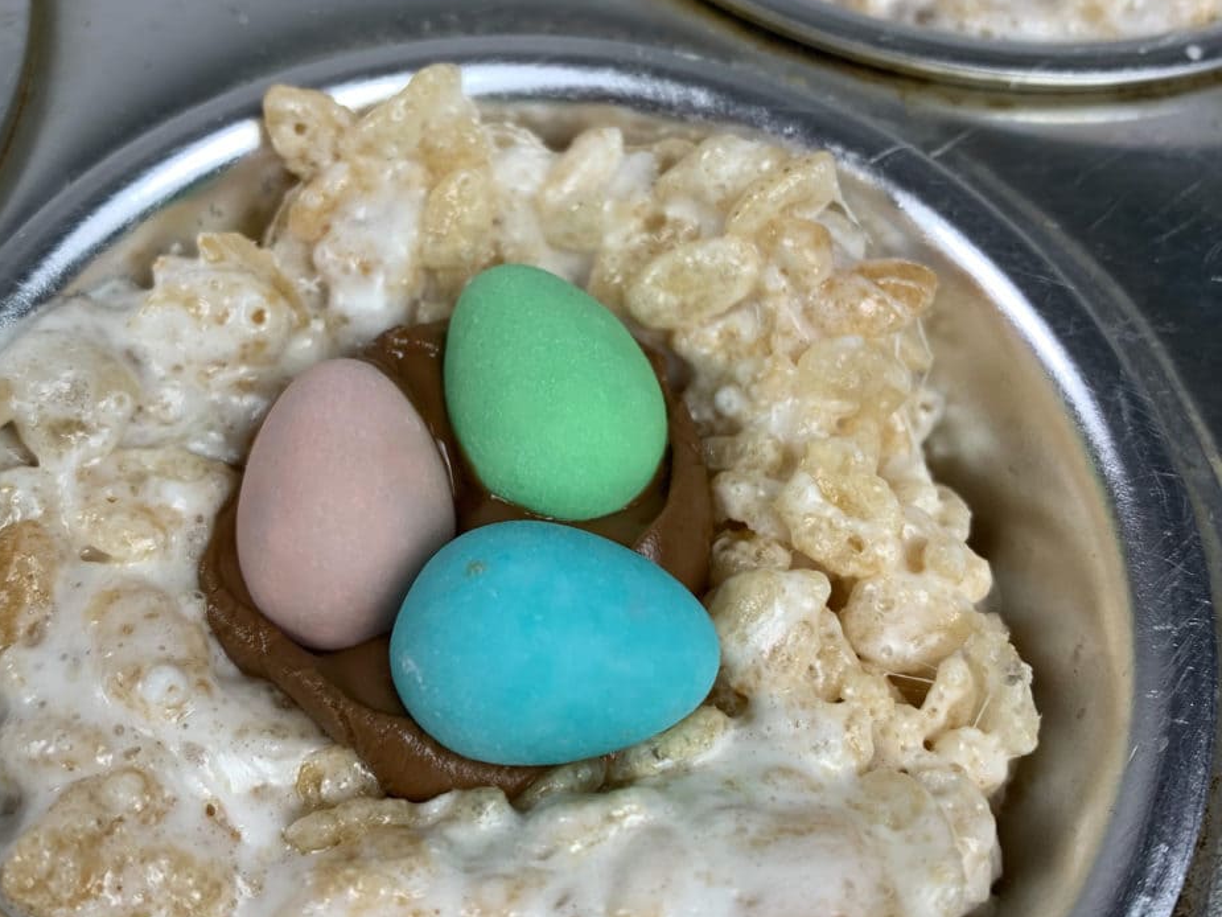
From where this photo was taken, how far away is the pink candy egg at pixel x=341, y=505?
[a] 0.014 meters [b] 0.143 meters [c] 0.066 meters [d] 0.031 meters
b
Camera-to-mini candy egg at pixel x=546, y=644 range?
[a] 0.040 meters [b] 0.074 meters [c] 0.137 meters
c
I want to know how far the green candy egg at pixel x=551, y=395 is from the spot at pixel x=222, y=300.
0.025 meters
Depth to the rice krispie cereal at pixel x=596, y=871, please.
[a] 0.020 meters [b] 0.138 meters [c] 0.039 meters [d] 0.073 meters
b
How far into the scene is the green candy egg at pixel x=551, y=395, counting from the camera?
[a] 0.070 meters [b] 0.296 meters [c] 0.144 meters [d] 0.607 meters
c
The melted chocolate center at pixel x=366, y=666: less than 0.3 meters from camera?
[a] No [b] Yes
b
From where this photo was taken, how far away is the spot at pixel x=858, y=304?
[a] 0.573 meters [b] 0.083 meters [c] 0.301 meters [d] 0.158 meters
d
